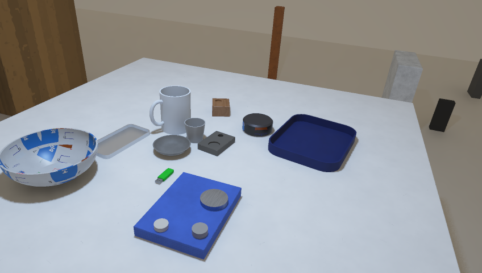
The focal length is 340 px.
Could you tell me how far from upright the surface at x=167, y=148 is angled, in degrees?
about 90 deg
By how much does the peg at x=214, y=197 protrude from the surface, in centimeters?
about 1 cm
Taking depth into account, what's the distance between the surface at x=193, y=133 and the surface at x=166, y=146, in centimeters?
about 7 cm
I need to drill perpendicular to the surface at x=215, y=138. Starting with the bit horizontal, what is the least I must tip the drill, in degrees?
about 89 deg
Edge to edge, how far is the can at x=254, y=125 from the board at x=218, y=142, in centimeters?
about 5 cm
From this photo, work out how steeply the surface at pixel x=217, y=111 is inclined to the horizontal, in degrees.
about 90 deg
